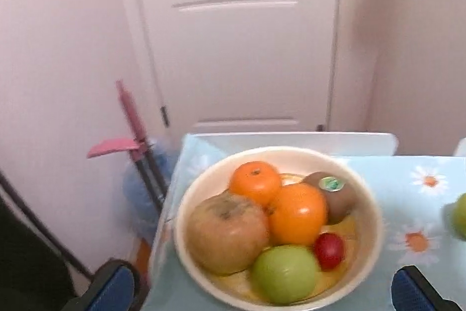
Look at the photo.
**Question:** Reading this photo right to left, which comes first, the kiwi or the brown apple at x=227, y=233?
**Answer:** the kiwi

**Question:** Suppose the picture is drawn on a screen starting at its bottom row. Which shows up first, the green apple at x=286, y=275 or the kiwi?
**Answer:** the green apple

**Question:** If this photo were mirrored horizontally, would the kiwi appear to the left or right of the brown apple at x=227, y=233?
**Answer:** left

